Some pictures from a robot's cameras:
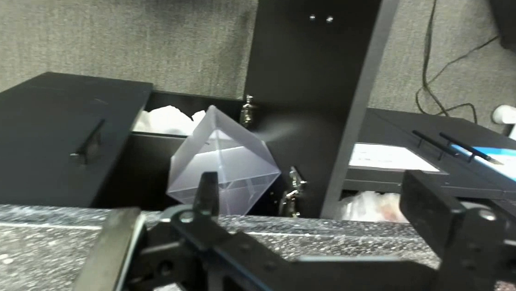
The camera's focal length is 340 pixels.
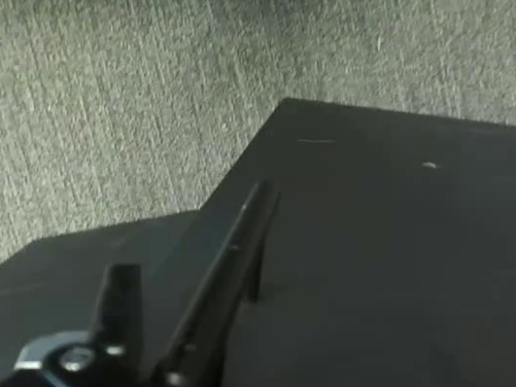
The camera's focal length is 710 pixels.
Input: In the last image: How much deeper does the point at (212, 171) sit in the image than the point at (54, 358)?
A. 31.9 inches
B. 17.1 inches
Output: A
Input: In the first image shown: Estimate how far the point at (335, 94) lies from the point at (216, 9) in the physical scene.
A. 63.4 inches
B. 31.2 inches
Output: B
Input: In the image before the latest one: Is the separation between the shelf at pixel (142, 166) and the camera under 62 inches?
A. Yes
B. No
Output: A
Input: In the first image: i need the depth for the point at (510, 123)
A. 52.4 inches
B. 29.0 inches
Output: A
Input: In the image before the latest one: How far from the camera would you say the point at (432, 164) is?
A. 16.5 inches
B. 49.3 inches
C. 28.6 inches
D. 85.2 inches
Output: C
